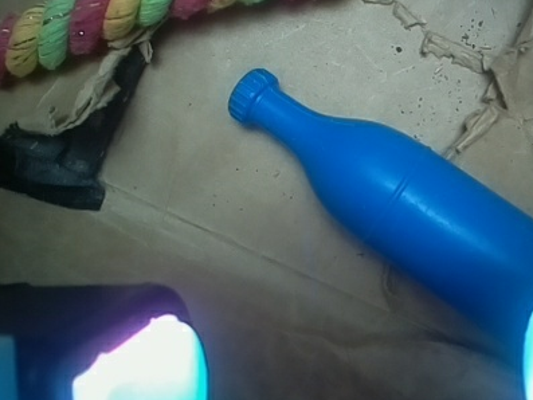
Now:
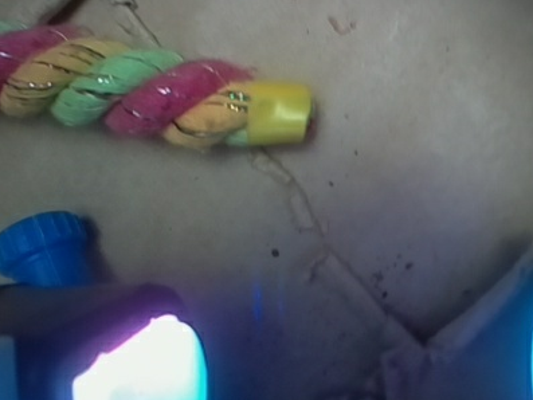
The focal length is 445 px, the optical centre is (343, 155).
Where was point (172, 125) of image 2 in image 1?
out of view
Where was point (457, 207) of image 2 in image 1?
out of view
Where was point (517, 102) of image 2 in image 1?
out of view
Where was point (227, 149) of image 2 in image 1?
out of view
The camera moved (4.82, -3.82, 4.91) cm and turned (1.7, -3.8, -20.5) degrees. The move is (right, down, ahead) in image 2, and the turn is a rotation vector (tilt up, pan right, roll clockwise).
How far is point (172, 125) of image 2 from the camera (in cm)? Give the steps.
In image 1: out of view, so can't triangulate
Estimated depth: about 7.3 cm
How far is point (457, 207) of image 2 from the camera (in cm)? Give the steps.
In image 1: out of view, so can't triangulate
Estimated depth: about 7.8 cm
